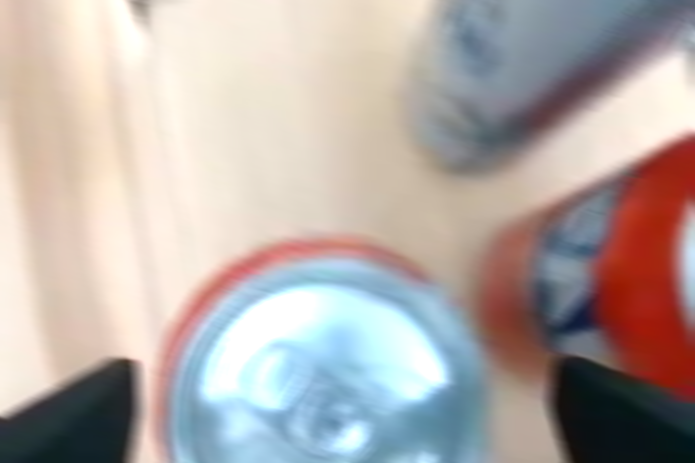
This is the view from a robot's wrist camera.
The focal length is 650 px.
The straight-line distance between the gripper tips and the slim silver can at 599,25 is 0.08 metres.
